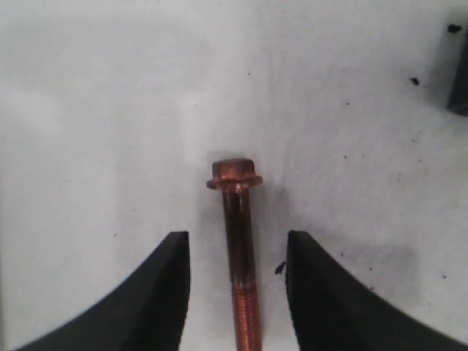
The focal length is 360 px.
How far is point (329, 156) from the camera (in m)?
0.134
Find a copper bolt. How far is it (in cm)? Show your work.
Location: (235, 175)
Endpoints: (234, 159), (234, 321)
Apparent span = 321 − 159 = 162 px
True span ≈ 6.1 cm
Depth = focal length × true span ÷ apparent span = 360 × 6.1 ÷ 162 = 13.6 cm
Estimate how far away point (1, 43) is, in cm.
15.5
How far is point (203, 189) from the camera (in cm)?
14.2
